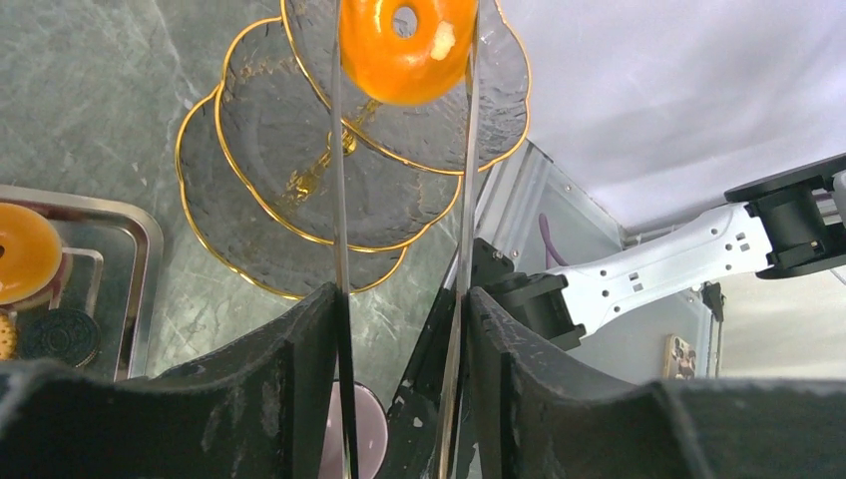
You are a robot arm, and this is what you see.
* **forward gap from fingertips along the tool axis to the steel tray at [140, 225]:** 15 centimeters
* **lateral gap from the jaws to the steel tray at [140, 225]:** left: 23 centimeters
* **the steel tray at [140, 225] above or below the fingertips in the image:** above
